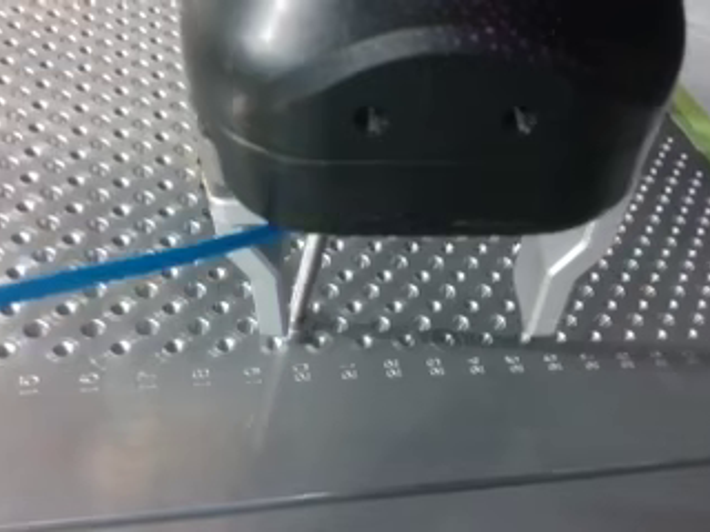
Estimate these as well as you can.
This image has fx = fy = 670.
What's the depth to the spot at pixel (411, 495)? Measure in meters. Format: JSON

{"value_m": 0.247}

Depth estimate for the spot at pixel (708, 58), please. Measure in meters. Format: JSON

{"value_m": 0.660}

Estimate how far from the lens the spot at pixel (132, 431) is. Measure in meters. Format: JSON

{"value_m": 0.238}

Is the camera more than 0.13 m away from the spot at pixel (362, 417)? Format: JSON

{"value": true}

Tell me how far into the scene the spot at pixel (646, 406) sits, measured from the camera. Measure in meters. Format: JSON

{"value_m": 0.306}

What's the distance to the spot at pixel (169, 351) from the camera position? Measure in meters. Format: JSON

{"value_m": 0.266}

